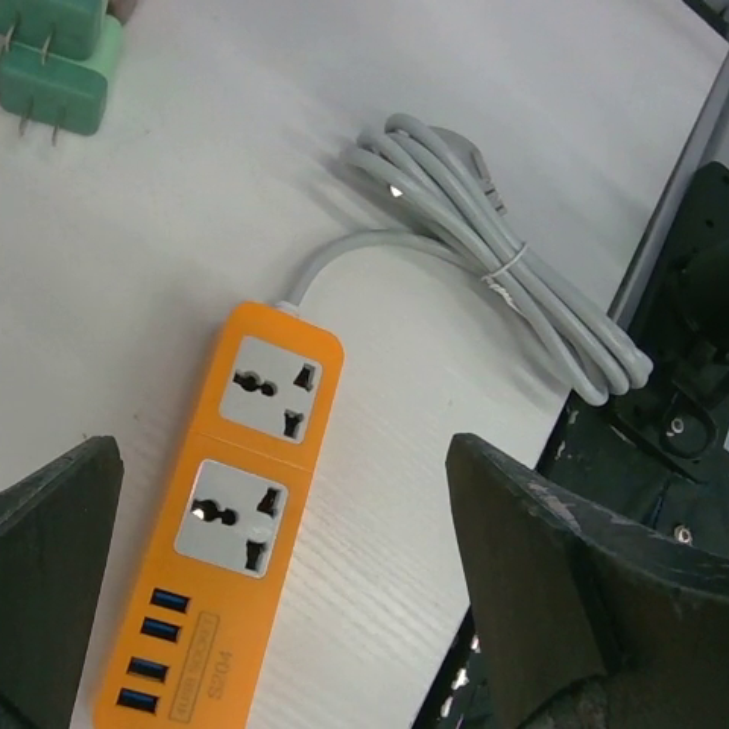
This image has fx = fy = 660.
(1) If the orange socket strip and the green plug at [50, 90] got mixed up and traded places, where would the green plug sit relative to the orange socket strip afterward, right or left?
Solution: right
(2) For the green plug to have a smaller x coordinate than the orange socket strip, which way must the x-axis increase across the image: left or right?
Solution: right
